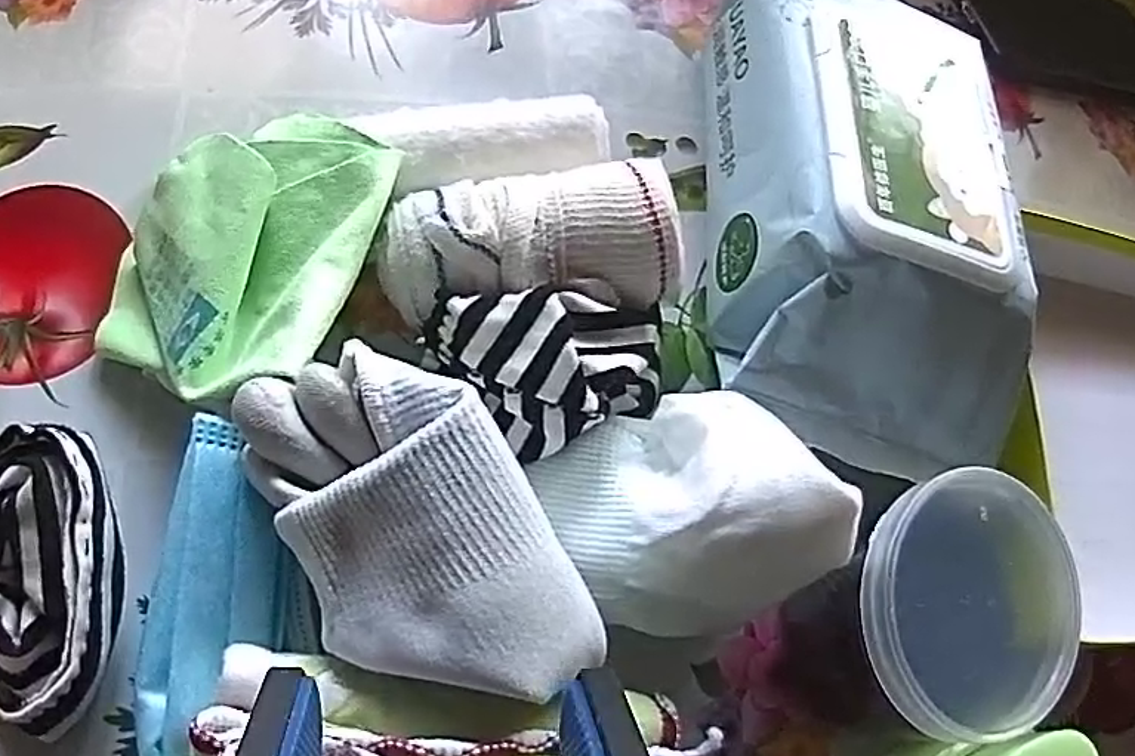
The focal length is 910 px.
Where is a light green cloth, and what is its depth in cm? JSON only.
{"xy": [244, 238], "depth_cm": 22.9}
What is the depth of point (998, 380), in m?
0.231
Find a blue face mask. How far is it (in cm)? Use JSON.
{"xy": [199, 568], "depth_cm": 20.6}
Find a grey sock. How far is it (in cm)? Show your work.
Location: (426, 540)
Edges: (340, 358), (489, 693)
Apparent size = sqrt((489 - 340)^2 + (693 - 358)^2) = 367 px
Real size ≈ 7.9 cm
Distance = focal length * real size / apparent size = 910 * 7.9 / 367 = 19.6 cm
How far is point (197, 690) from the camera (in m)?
0.199
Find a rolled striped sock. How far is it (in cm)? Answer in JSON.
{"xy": [40, 580], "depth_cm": 20.5}
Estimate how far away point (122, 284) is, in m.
0.257
